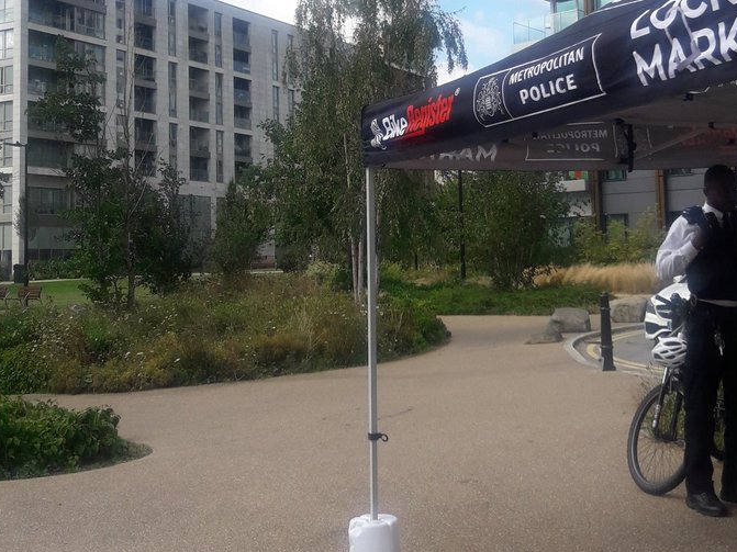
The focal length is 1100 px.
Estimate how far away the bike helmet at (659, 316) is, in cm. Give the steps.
Opposite edges: (656, 294), (656, 339)
Actual size ≈ 34.3 cm
Apparent size = 339 − 294 = 45 px
Depth = focal length × actual size ÷ apparent size = 1100 × 34.3 ÷ 45 = 838.4 cm
